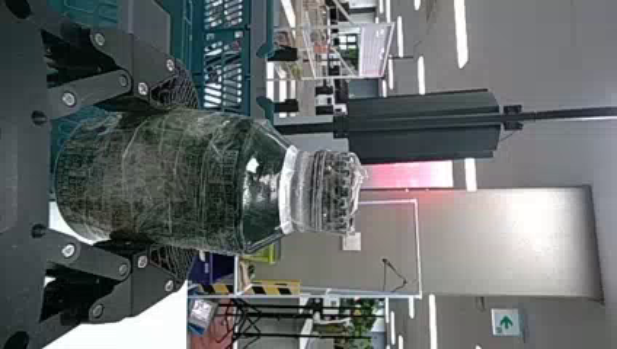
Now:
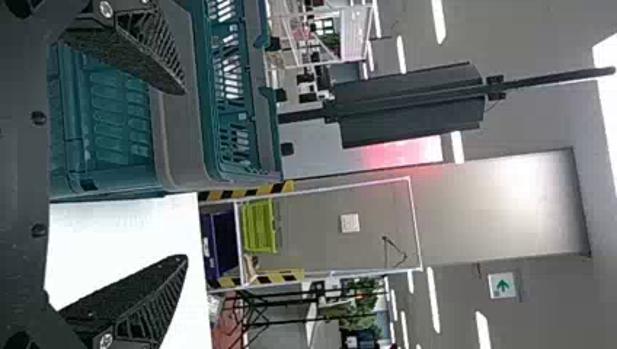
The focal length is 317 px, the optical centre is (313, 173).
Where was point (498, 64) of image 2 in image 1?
[522, 93]
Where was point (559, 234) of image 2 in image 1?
[570, 276]
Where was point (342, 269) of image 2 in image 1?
[339, 288]
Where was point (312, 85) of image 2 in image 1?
[329, 97]
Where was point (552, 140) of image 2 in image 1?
[570, 176]
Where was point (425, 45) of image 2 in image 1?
[446, 68]
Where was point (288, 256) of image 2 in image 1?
[285, 268]
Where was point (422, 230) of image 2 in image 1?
[425, 256]
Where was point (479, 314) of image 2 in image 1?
[479, 348]
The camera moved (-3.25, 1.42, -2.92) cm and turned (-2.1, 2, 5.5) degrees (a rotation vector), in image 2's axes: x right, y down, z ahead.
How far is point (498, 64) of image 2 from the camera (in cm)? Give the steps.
In image 1: (522, 93)
Lens distortion: small
Corrected for the turn = (522, 93) rotated by (2.1, -2, -5.5) degrees = (500, 63)
Shift in x = 500 - 498 = 2 px, too small to triangulate
Depth ≈ 285.8 cm
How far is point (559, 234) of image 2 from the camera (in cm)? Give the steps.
In image 1: (570, 276)
Lens distortion: small
Corrected for the turn = (570, 276) rotated by (2.1, -2, -5.5) degrees = (558, 237)
Shift in y = 237 - 234 = 3 px, too small to triangulate
Depth ≈ 204.4 cm
